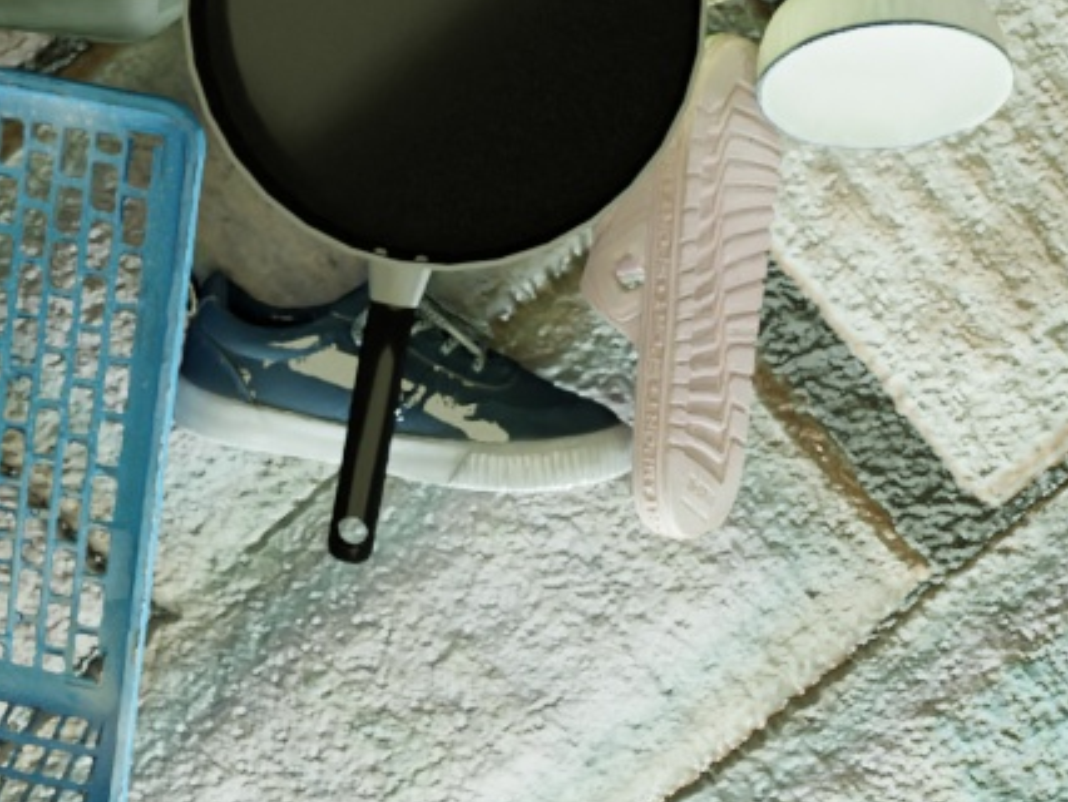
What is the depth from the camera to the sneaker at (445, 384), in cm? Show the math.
Opposite edges: (184, 346), (631, 434)
Physical span across the view: about 21.9 cm
Apparent span = sqrt((631 - 184)^2 + (434 - 346)^2) = 456 px
Focal length: about 2300 px
Distance = focal length * physical span / apparent span = 2300 * 21.9 / 456 = 110.5 cm
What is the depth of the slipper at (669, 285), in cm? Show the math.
Opposite edges: (723, 32), (662, 535)
Physical span across the view: about 24.1 cm
Apparent span = sqrt((723 - 662)^2 + (535 - 32)^2) = 507 px
Distance = focal length * physical span / apparent span = 2300 * 24.1 / 507 = 109.3 cm
